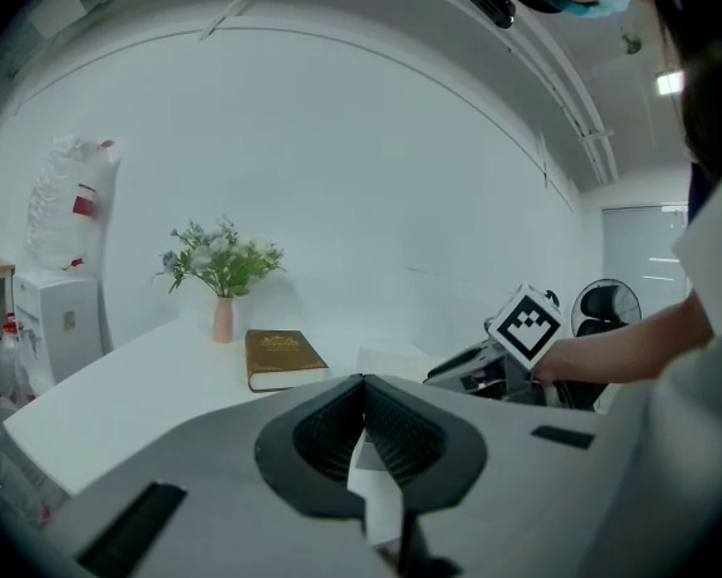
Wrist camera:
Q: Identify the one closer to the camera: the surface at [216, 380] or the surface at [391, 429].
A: surface at [391, 429]
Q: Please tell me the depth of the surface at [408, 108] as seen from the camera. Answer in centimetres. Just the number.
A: 66.4
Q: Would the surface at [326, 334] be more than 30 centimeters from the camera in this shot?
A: Yes
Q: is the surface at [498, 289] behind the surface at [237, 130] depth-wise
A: Yes
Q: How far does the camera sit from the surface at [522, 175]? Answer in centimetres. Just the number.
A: 95.7
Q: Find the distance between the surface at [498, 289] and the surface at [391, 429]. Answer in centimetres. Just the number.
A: 116.2
